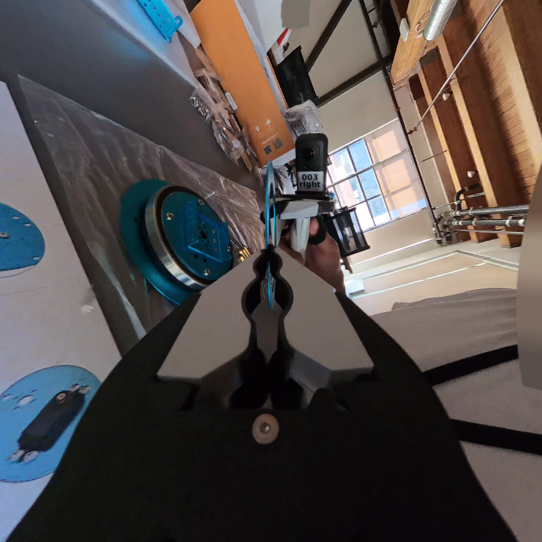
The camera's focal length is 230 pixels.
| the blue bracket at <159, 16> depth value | 27.3 cm |
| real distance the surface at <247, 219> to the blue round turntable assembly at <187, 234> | 18.4 cm |
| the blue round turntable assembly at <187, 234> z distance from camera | 17.6 cm |
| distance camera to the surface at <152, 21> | 27.7 cm |
